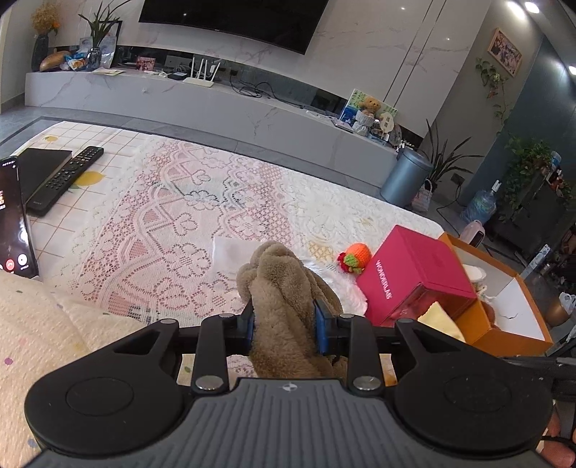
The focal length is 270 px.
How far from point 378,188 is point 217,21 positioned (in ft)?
5.321

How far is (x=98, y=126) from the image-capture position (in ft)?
1.601

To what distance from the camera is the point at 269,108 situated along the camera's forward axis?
4.984ft

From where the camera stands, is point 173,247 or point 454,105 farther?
point 454,105

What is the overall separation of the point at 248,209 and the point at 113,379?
407 millimetres

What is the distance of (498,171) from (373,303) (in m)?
2.717

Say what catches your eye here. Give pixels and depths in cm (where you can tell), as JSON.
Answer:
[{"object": "small orange crochet toy", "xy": [355, 257], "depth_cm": 39.4}, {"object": "brown plush toy", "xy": [284, 306], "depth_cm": 12.9}, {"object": "lace-patterned cloth", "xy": [180, 223]}]

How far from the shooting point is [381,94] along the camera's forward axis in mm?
1684

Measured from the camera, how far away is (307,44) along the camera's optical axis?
137.4cm

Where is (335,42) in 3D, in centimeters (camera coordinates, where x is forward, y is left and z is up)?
(143.0, -30.2, 132.3)

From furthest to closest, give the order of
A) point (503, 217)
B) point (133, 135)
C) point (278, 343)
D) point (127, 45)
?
point (503, 217) → point (127, 45) → point (133, 135) → point (278, 343)

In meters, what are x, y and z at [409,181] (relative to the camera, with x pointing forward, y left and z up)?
(1.662, -0.798, 0.392)

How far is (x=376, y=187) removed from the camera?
189.5cm

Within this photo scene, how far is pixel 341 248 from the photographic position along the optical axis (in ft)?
1.518

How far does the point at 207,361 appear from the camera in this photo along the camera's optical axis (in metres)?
0.070

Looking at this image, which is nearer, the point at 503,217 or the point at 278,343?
the point at 278,343

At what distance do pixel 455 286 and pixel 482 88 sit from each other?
234.9 cm

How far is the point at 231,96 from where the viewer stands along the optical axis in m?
1.449
